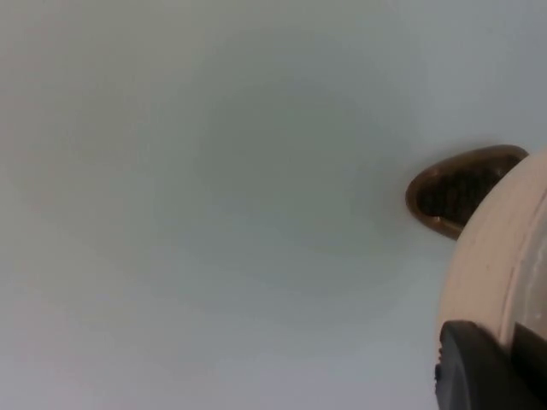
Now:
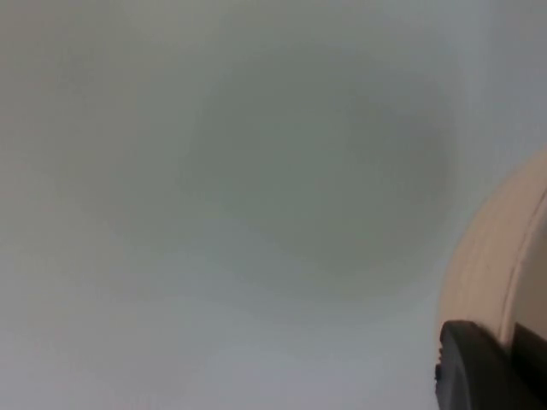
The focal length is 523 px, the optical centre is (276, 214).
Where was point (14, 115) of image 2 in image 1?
[147, 161]
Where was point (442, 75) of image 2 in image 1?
[475, 138]
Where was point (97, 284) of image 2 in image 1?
[199, 292]
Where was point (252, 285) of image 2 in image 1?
[319, 300]
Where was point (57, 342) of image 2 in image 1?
[167, 336]
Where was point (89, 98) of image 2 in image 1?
[201, 150]
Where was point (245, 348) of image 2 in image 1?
[313, 352]
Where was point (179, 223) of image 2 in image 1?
[263, 247]
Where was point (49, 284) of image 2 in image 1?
[164, 289]
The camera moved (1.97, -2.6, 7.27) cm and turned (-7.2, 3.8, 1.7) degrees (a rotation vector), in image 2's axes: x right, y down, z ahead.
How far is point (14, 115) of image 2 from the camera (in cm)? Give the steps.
In image 1: (147, 161)
Lens distortion: small
Without the rotation = (147, 161) rotated by (7.2, -3.8, -1.7) degrees = (104, 96)
Shift in x = 104 − 14 = 90 px
Pixels from centre = 104 − 276 = -172 px
Depth = (focal length × move right − pixels from centre × move ahead) / shift = (523 × 1.97 − (-172) × 7.27) / 90 = (1030.31 − (-1250.44)) / 90 = 2280.75 / 90 = 25.3 cm
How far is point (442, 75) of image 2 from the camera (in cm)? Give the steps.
In image 1: (475, 138)
Lens distortion: small
Without the rotation = (475, 138) rotated by (7.2, -3.8, -1.7) degrees = (438, 66)
Shift in y = 66 − 75 = -9 px, too small to triangulate
Depth ≈ 31.4 cm
